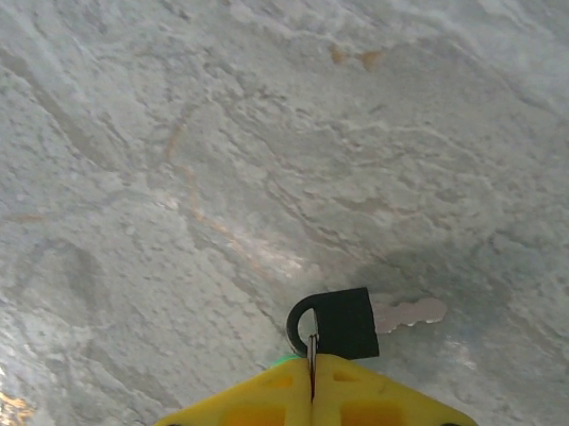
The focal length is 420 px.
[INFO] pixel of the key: column 339, row 323
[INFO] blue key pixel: No blue key in this image.
